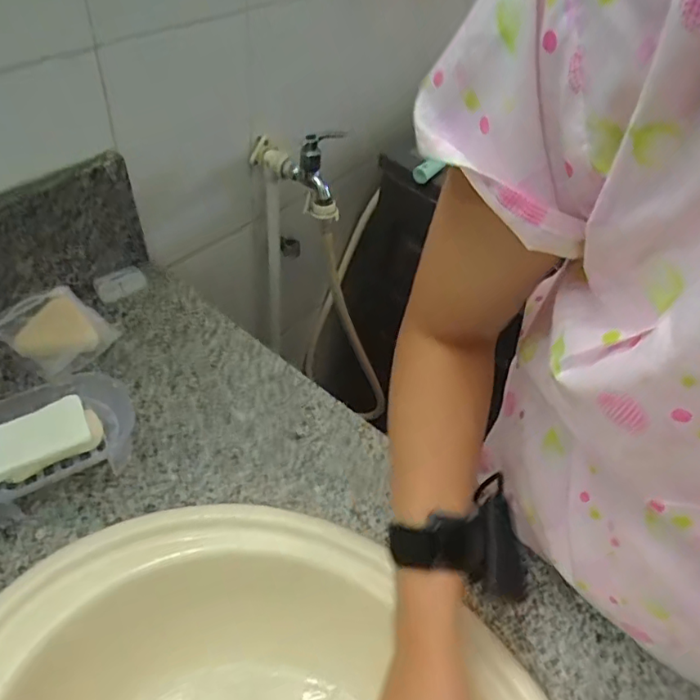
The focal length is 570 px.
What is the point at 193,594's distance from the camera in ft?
1.698

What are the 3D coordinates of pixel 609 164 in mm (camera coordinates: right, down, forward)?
(101, -72, 221)

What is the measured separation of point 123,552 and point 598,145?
0.467m

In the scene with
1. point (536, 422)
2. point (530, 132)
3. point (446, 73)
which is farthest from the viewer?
point (536, 422)

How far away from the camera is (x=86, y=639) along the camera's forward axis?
0.472 metres

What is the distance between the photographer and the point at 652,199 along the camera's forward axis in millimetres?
219

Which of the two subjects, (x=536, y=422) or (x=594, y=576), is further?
(x=536, y=422)

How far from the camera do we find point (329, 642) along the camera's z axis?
1.805ft

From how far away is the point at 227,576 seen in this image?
0.531 metres

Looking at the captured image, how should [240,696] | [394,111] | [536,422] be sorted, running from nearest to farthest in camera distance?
1. [536,422]
2. [240,696]
3. [394,111]

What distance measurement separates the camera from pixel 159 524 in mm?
503

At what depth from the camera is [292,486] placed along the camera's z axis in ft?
1.799

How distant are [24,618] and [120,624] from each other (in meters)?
0.076

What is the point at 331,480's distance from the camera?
0.557m

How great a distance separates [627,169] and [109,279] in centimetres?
59.6

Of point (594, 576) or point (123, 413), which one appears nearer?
point (594, 576)

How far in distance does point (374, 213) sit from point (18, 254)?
64.3 centimetres

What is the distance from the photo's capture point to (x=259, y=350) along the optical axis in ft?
2.167

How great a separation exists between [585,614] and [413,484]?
22.2cm

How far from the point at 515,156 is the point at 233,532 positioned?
0.399m

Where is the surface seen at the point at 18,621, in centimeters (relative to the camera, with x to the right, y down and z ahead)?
(-26.0, 21.3, 44.4)

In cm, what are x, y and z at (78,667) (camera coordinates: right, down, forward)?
(-22.3, 26.1, 46.6)

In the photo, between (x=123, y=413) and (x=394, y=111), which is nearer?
(x=123, y=413)
